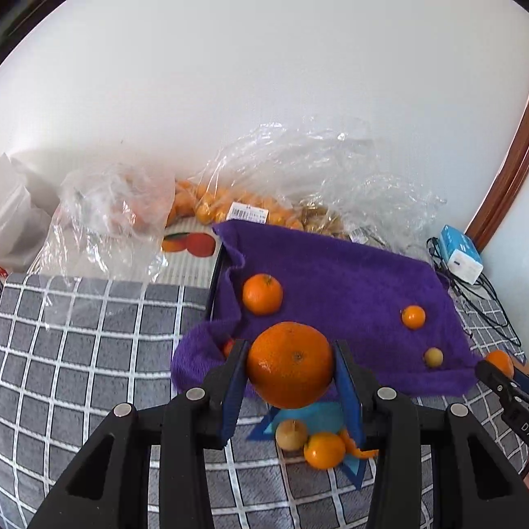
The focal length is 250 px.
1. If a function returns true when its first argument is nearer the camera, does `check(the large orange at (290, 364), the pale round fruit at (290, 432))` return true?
Yes
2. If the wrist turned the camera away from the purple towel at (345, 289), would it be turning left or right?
Left
